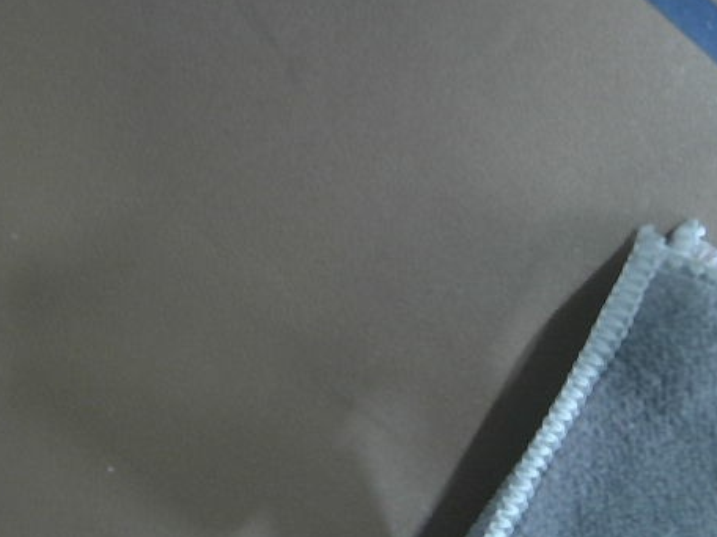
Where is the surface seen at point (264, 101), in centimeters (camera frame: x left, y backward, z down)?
(1.9, -15.2, -3.5)

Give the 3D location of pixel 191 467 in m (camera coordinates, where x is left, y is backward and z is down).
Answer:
(0.035, -0.158, 0.042)

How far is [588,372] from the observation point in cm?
15.3

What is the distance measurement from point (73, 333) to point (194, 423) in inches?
1.21

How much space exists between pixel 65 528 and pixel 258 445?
0.140 feet

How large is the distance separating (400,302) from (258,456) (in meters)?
0.04

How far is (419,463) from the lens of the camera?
6.31 inches

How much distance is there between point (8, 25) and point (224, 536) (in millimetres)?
113

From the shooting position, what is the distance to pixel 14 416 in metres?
0.15

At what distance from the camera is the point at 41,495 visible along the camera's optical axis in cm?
15.6

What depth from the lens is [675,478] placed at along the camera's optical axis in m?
0.15

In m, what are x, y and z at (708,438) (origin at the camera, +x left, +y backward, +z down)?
(-0.075, -0.154, 0.037)

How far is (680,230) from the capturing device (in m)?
0.16

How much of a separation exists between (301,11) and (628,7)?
0.07 m

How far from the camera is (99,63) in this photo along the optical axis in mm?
150

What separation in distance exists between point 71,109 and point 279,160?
4.2 cm

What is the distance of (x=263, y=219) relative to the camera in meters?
0.15

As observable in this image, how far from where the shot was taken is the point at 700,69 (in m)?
0.16
